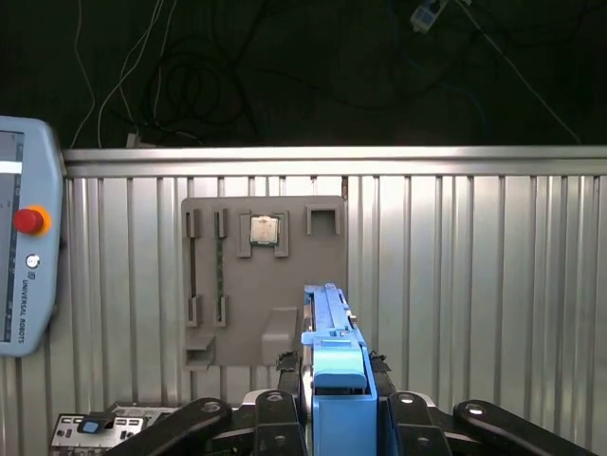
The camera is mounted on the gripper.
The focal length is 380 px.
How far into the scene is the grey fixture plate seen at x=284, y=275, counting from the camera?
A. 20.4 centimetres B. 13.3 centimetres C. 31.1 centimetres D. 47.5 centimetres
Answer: D. 47.5 centimetres
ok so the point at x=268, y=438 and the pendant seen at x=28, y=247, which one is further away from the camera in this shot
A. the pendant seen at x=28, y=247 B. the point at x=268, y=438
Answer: A. the pendant seen at x=28, y=247
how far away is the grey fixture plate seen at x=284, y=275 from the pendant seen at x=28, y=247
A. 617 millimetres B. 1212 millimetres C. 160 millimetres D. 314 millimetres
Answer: D. 314 millimetres
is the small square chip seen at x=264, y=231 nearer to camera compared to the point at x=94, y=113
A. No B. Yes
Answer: B. Yes
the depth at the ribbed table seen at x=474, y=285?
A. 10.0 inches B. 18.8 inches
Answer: B. 18.8 inches
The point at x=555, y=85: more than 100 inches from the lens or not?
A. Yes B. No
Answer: B. No
